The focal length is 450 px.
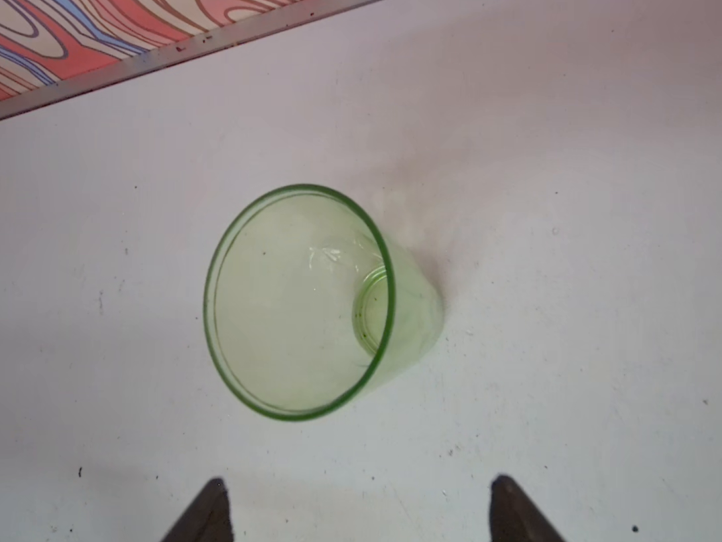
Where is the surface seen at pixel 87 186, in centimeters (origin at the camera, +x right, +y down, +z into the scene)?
(-27.3, -8.0, 43.4)

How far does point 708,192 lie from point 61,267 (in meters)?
0.518

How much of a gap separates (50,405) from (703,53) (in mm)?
558

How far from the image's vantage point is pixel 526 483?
25.8 cm

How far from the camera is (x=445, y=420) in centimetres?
27.9

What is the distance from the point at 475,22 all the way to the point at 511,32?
2.7 cm

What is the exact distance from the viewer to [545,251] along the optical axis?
26.7 centimetres

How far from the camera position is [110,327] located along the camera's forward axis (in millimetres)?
398

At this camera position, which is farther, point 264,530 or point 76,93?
point 76,93

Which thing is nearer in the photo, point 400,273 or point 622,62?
point 400,273

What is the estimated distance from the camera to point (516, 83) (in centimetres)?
28.5

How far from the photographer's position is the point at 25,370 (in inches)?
17.16

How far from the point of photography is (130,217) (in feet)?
1.328

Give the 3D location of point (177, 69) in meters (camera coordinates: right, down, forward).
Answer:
(-0.173, -0.178, 0.406)

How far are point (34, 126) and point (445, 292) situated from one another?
48.8cm

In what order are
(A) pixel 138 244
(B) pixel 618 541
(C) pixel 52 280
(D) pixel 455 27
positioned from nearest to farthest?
(B) pixel 618 541 → (D) pixel 455 27 → (A) pixel 138 244 → (C) pixel 52 280

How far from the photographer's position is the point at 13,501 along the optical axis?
41.9 cm

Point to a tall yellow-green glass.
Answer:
[312,300]
